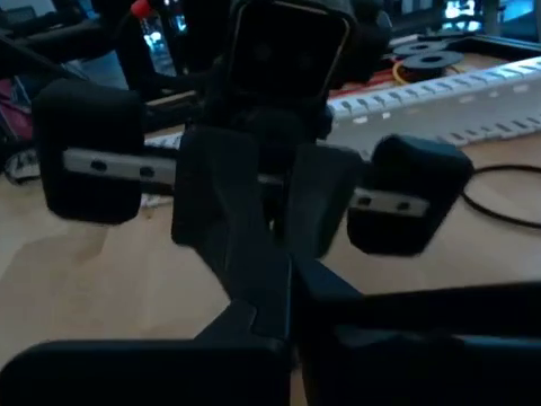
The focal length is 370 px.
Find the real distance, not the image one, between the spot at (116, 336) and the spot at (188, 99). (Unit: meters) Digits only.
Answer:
0.434
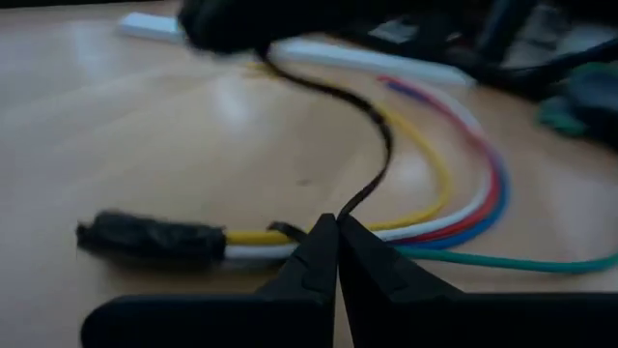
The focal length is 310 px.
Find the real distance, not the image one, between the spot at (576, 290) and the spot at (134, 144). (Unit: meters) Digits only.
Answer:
0.228
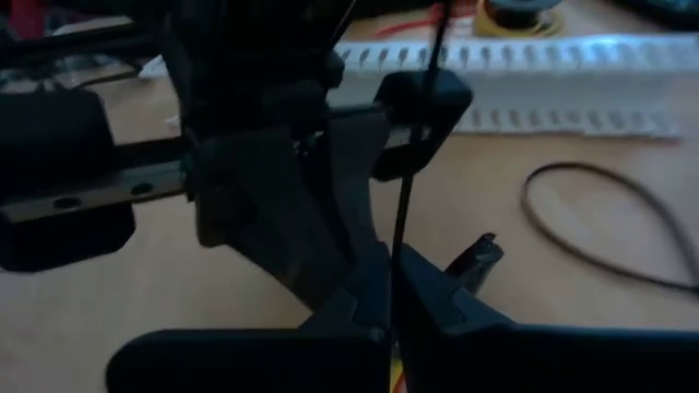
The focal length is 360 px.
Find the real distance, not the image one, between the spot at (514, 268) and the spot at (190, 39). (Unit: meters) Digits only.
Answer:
0.180
